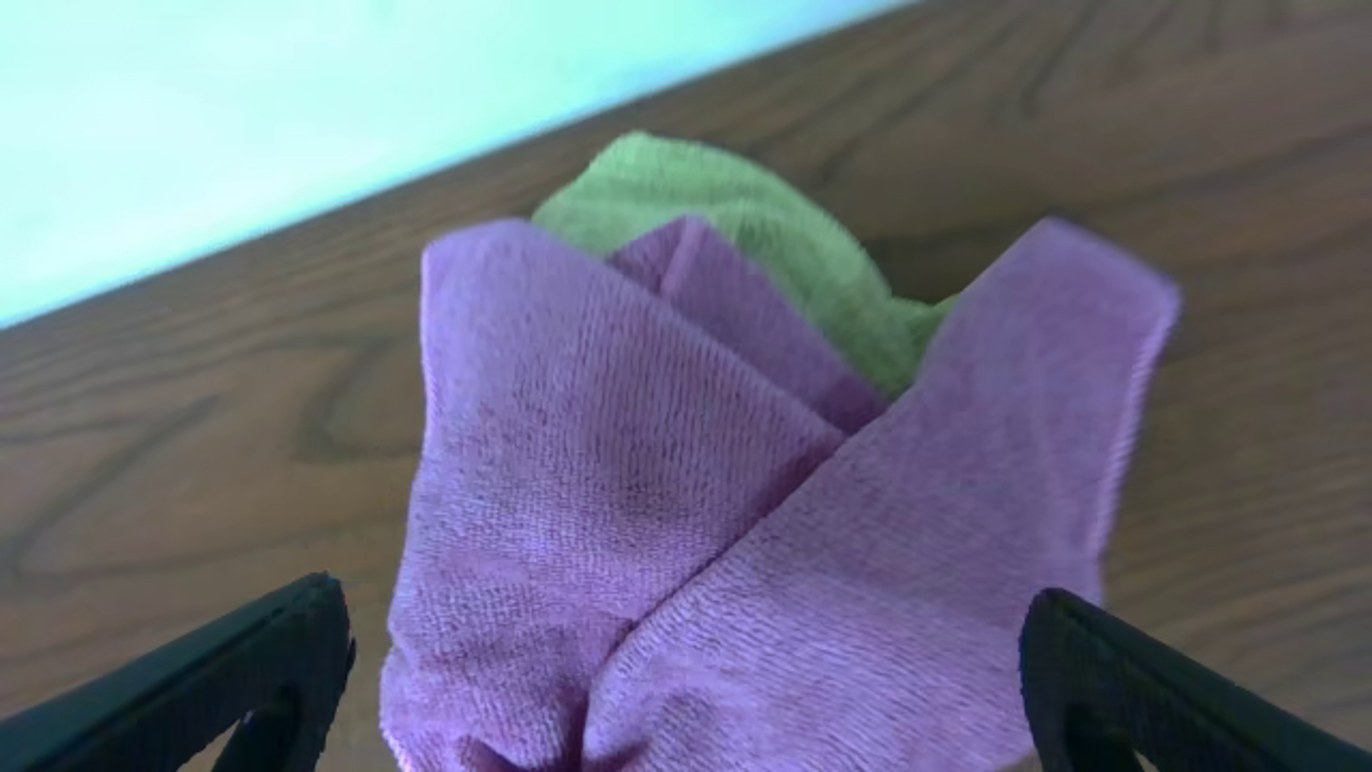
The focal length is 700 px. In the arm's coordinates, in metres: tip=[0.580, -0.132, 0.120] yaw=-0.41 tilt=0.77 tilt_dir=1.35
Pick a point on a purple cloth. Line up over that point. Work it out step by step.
Purple cloth: at (817, 655)
Going straight down, the gripper lands at: (731, 629)
Error right in the image: about 0.018 m
Error up in the image: about -0.006 m
Image right, in the arm's axes = (cos(yaw), sin(yaw)) = (cos(-0.41), sin(-0.41)) = (0.917, -0.399)
Image up, in the arm's axes = (-sin(yaw), cos(yaw)) = (0.399, 0.917)
Move = error right * image right + error up * image up = 0.018 * (0.917, -0.399) + (-0.006) * (0.399, 0.917) = (0.014, -0.013) m
Target = tip + move = (0.580, -0.132) + (0.014, -0.013) = (0.594, -0.145) m
Length of the move = sqrt(0.014^2 + (-0.013)^2) = 0.019 m
Lined up before moving (within 0.02 m)? 0.019 < 0.02, so yes
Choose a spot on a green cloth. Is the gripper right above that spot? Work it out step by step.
Green cloth: at (654, 179)
Going straight down, the gripper lands at: (731, 629)
Error right in the image: about -0.028 m
Error up in the image: about 0.143 m
Image right, in the arm's axes = (cos(yaw), sin(yaw)) = (cos(-0.41), sin(-0.41)) = (0.917, -0.399)
Image up, in the arm's axes = (-sin(yaw), cos(yaw)) = (0.399, 0.917)
Move = error right * image right + error up * image up = -0.028 * (0.917, -0.399) + 0.143 * (0.399, 0.917) = (0.031, 0.142) m
Target = tip + move = (0.580, -0.132) + (0.031, 0.142) = (0.611, 0.010) m
Length of the move = sqrt(0.031^2 + 0.142^2) = 0.145 m
Lined up (within 0.02 m)? 0.145 >= 0.02, so no
